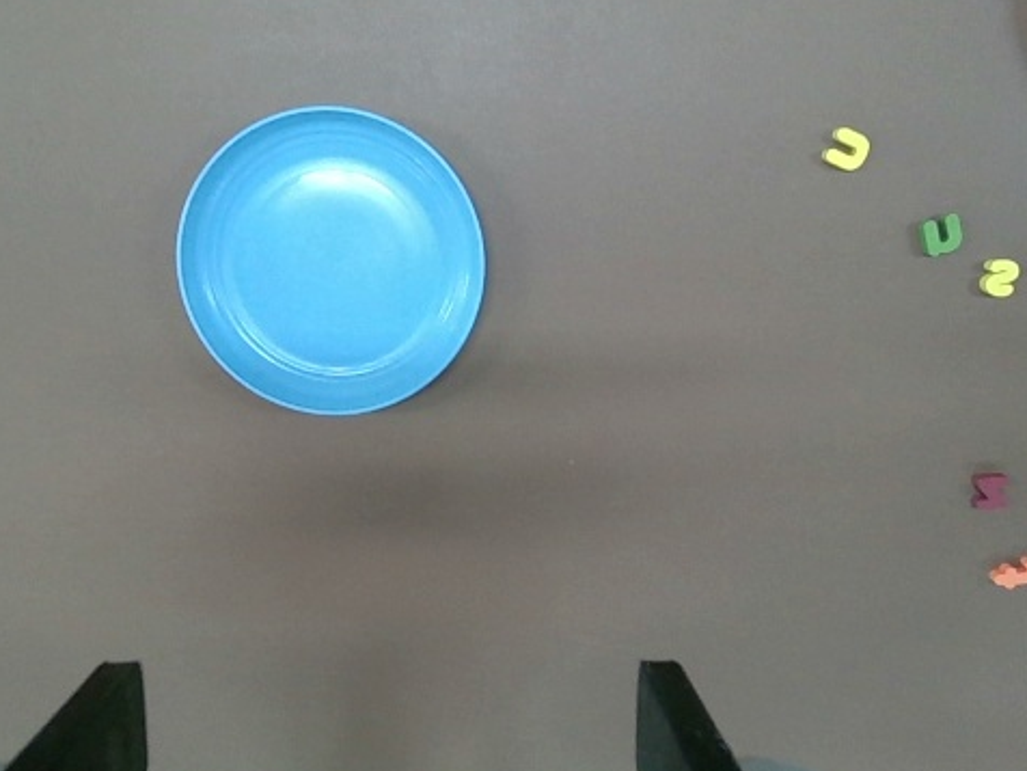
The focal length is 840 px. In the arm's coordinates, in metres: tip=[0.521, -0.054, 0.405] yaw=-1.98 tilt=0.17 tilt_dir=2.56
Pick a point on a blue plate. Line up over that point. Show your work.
Blue plate: pixel (329, 260)
Where the gripper would land: (447, 306)
Error right in the picture ≈ -0.077 m
Error up in the picture ≈ 0.030 m
Picture right, in the arm's axes = (cos(yaw), sin(yaw)) = (cos(-1.98), sin(-1.98)) = (-0.398, -0.917)
Picture up, in the arm's axes = (-sin(yaw), cos(yaw)) = (0.917, -0.398)
Move = error right · picture right + error up · picture up = -0.077 · (-0.398, -0.917) + 0.030 · (0.917, -0.398) = (0.058, 0.059) m
Goal = tip + move = (0.521, -0.054) + (0.058, 0.059) = (0.579, 0.005) m
Length of the move = √(0.058² + 0.059²) = 0.083 m
Already lined up (within 0.02 m)? 0.083 ≥ 0.02, so no
